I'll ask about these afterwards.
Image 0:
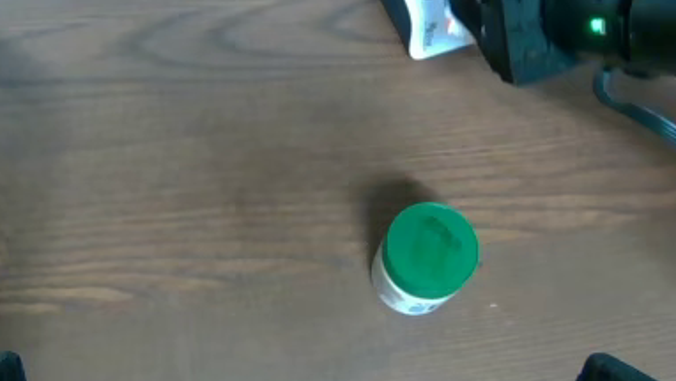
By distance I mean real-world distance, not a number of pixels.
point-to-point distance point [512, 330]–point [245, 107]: 306 millimeters
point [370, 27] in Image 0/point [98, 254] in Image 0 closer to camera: point [98, 254] in Image 0
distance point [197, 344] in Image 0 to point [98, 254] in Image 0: 117 millimeters
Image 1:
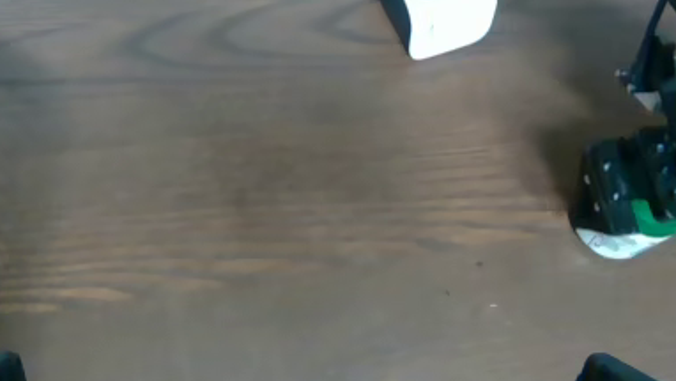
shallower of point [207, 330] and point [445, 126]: point [207, 330]
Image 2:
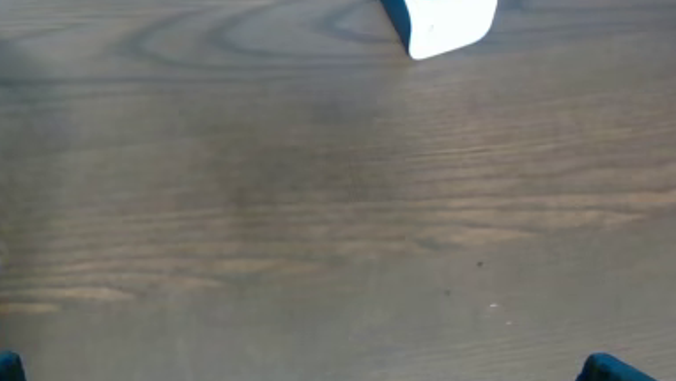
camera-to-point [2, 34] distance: 556 millimeters
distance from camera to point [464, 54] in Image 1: 583 millimeters
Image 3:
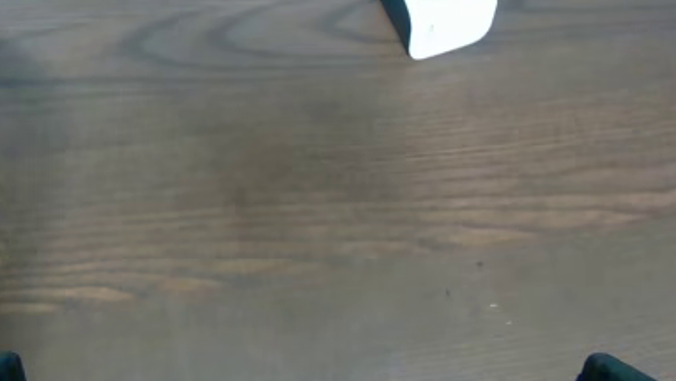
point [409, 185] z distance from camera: 523 millimeters
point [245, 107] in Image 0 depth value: 542 millimeters
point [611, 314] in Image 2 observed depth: 491 millimeters
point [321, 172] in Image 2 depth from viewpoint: 522 millimeters
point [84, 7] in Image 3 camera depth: 575 millimeters
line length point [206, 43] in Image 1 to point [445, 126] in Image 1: 249 millimeters
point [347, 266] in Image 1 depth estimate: 490 millimeters
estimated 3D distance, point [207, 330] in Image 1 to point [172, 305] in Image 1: 36 millimeters
